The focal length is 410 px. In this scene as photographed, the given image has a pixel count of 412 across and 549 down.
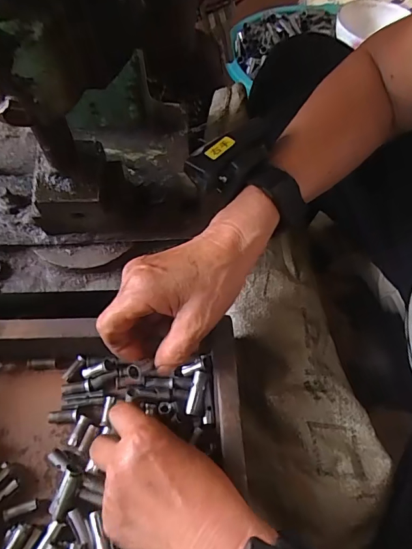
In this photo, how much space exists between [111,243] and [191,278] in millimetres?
128

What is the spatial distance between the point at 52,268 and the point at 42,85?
0.629 ft

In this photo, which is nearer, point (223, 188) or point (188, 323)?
point (188, 323)

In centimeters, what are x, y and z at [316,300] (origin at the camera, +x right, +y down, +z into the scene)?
(11.0, 2.6, 40.7)

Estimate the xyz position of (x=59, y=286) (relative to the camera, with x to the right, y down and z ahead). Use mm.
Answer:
(-135, 11, 377)

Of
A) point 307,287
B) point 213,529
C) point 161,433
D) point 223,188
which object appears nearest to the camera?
point 213,529

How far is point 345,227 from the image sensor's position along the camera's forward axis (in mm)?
575

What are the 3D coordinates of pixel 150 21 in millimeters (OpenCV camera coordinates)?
(-31, -141, 228)

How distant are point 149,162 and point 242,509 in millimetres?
329

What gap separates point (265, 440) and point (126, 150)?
0.320m

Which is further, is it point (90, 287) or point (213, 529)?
point (90, 287)

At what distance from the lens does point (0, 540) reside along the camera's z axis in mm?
307

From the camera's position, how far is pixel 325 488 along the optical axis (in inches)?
13.43

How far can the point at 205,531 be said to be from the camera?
0.241 metres

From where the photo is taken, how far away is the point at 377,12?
72.2 cm

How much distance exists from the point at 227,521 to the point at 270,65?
44.5 cm

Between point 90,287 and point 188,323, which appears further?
point 90,287

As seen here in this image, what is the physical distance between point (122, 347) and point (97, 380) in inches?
3.35

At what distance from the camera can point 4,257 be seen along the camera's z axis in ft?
1.248

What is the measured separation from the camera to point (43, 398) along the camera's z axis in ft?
1.191

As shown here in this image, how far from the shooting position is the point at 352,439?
35.7cm

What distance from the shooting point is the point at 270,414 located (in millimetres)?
361

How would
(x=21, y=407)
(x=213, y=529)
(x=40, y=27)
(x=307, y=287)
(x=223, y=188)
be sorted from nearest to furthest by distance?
(x=40, y=27) < (x=213, y=529) < (x=223, y=188) < (x=21, y=407) < (x=307, y=287)
